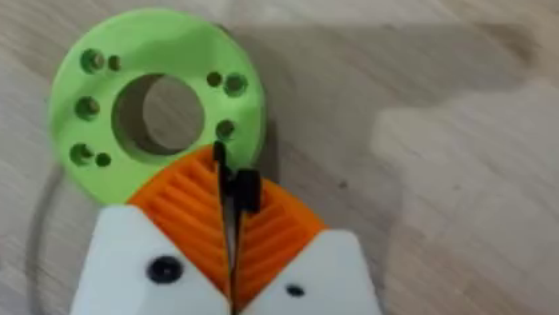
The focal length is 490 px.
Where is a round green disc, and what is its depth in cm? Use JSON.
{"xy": [151, 42], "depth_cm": 18.9}
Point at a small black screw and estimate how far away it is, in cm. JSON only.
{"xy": [166, 268], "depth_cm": 14.3}
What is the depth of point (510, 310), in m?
0.244
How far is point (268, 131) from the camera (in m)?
0.234
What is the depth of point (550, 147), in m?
0.230
